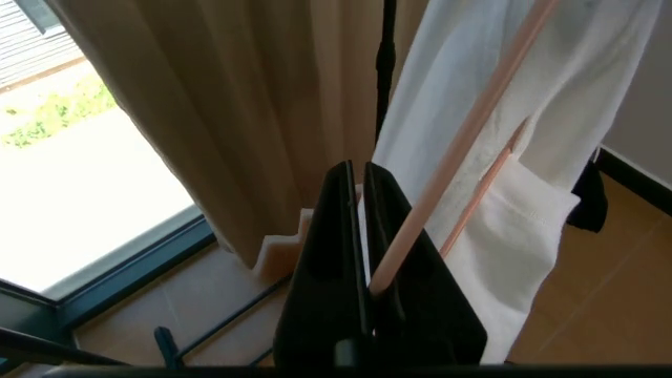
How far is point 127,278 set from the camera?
1.23 meters

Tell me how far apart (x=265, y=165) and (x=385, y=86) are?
42.7 centimetres

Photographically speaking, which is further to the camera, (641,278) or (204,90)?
(641,278)

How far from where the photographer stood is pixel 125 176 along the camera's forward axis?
1.14 m

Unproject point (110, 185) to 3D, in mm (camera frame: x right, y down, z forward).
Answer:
(-731, -19, 1121)

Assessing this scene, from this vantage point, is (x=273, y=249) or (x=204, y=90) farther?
(x=273, y=249)

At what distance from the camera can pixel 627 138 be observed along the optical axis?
1.29 metres

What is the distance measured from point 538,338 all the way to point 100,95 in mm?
1461

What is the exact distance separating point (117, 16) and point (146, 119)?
187mm

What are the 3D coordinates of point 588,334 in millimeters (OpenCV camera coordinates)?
(790, 444, 1054)

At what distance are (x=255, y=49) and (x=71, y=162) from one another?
0.67m

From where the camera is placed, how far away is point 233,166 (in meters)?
0.94

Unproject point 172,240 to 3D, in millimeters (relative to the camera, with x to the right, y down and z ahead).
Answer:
(-611, 191, 1304)

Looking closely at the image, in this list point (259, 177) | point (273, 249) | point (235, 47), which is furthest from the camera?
point (273, 249)

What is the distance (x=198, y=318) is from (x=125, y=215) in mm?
457

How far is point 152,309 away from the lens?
3.967 feet

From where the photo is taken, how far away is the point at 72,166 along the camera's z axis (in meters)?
1.00

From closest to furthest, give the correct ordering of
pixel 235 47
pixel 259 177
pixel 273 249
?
pixel 235 47, pixel 259 177, pixel 273 249

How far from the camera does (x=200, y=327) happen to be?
1.16 metres

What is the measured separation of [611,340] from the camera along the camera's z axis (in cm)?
104.0

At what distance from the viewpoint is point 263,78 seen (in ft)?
2.71

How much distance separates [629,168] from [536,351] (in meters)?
0.85
